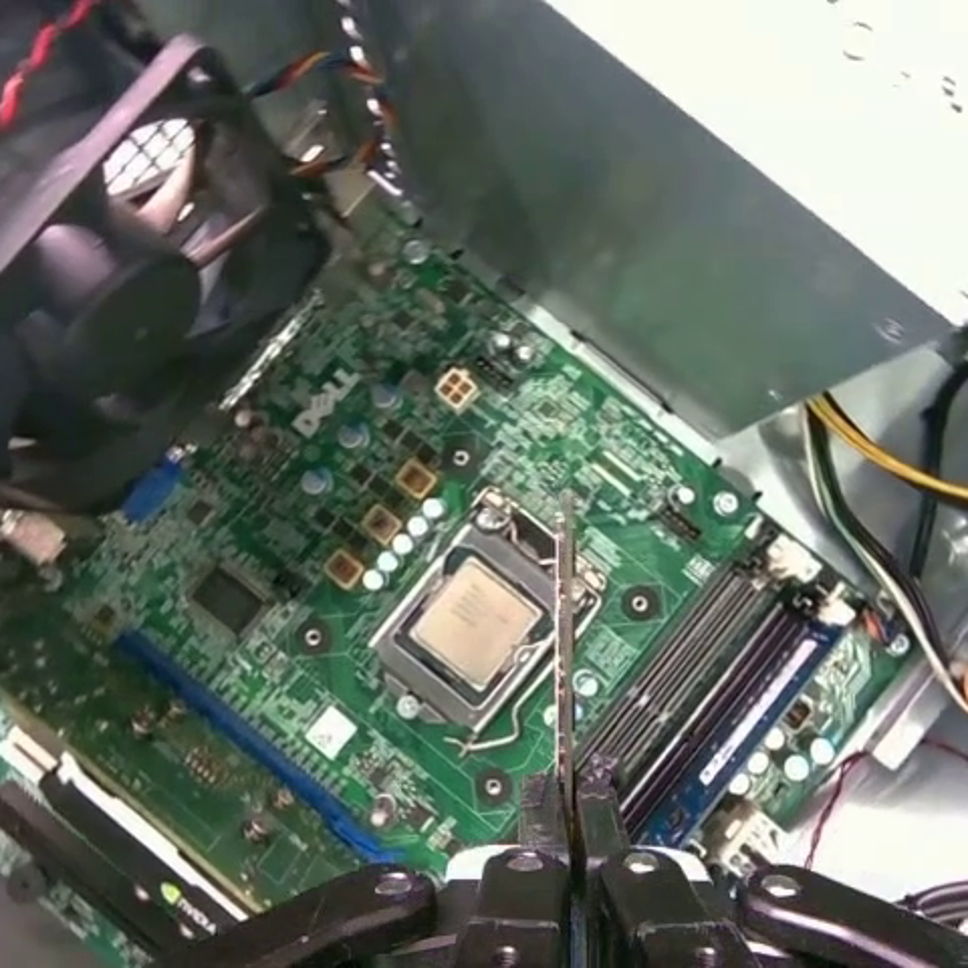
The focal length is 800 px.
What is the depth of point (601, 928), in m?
0.101
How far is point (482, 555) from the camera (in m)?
0.256
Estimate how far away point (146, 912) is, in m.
0.243
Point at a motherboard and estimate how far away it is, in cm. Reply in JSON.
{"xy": [289, 654], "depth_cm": 25.7}
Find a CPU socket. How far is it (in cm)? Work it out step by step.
Location: (472, 630)
Opposite edges: (425, 575), (542, 665)
Apparent size = √((542 - 425)² + (665 - 575)²) = 148 px
Real size ≈ 4.7 cm
Distance = focal length × real size / apparent size = 800 × 4.7 / 148 = 25.4 cm
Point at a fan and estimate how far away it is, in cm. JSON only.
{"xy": [79, 317], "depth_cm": 14.8}
